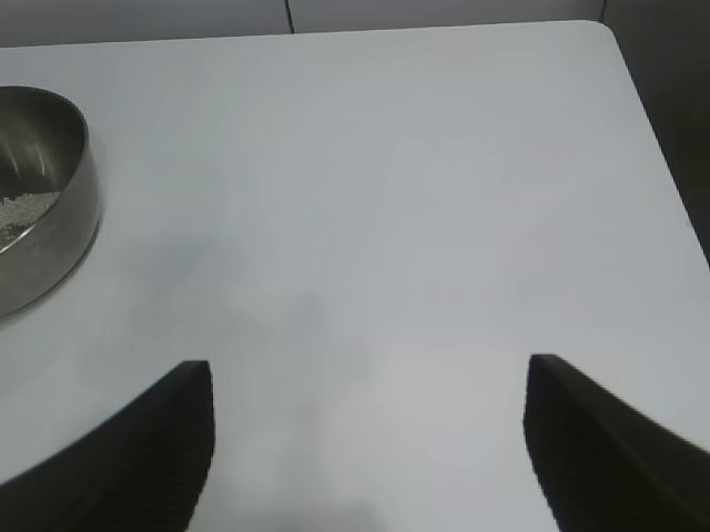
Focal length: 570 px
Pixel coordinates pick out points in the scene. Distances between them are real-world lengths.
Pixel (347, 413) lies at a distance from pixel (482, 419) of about 8.0 centimetres.
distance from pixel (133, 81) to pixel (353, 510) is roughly 45.8 centimetres
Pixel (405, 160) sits 47.9 centimetres from the camera.
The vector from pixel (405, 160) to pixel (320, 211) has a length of 8.9 centimetres.
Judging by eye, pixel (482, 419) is 34.0 centimetres from the camera.
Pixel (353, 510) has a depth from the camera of 31.4 centimetres.
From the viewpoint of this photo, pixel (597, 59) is 55.1 centimetres away.
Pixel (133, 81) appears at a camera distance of 56.8 centimetres.
